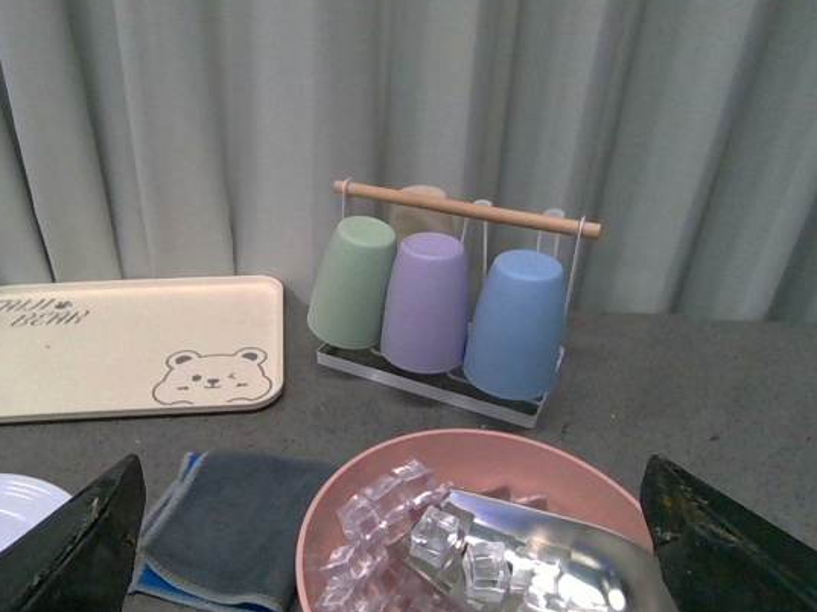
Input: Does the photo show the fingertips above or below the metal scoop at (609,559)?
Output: above
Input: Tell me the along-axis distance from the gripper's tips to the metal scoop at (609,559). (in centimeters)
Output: 13.3
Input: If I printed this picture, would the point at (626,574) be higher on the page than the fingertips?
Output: no
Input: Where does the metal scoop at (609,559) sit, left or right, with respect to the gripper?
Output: right
